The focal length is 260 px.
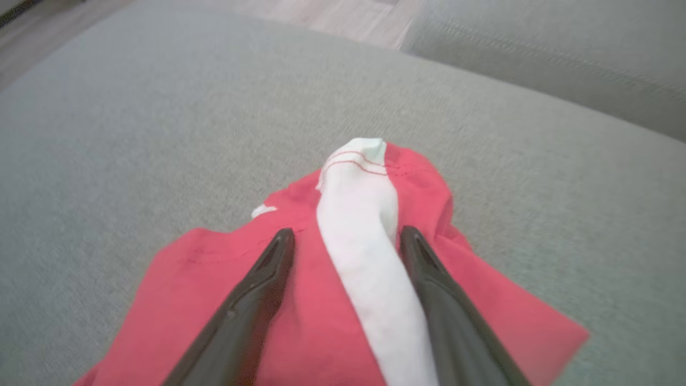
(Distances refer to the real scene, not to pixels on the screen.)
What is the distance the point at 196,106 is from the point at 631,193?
0.324 m

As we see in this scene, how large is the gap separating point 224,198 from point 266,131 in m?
0.062

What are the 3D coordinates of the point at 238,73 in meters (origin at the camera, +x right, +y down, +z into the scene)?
(-0.098, -0.132, 0.243)

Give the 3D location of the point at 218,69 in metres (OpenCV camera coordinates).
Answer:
(-0.120, -0.139, 0.250)

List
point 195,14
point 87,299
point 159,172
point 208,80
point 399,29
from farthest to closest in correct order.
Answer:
1. point 399,29
2. point 195,14
3. point 208,80
4. point 159,172
5. point 87,299

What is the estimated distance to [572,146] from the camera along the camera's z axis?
17.7cm

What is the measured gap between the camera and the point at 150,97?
0.792 feet

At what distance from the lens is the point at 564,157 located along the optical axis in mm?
172

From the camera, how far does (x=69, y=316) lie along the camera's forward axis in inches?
6.34

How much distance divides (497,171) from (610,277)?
0.082m

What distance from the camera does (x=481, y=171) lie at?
0.169m

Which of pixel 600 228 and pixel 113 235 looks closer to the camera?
pixel 600 228

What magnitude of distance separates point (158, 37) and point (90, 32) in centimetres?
14.3

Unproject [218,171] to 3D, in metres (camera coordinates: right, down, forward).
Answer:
(-0.090, -0.031, 0.190)

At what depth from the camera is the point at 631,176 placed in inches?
6.39

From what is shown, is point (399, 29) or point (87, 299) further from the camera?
point (399, 29)

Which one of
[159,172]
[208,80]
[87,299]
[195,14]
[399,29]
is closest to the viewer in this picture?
[87,299]

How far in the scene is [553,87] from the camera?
0.304m

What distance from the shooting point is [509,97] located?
0.670ft

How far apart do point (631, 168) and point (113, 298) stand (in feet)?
1.131

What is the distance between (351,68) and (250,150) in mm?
119

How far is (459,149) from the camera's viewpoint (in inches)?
7.06

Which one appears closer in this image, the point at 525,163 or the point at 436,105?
the point at 525,163
